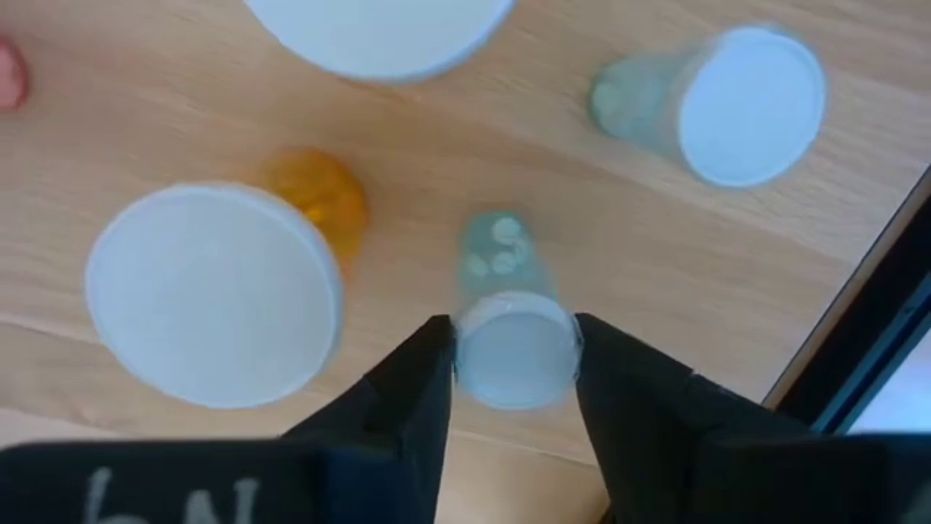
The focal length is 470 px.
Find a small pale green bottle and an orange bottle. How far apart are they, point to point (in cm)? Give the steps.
Small pale green bottle: pixel (505, 342), depth: about 9.7 cm
Orange bottle: pixel (218, 291), depth: about 8.4 cm
Offset across the image: about 5.4 cm
Depth offset = 9.7 - 8.4 = 1.3 cm
Total distance = sqrt(offset across the image^2 + depth offset^2) = sqrt(5.4^2 + 1.3^2) = 5.6 cm
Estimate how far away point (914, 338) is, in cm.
19.8
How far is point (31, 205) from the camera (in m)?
0.141
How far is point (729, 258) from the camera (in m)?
0.157
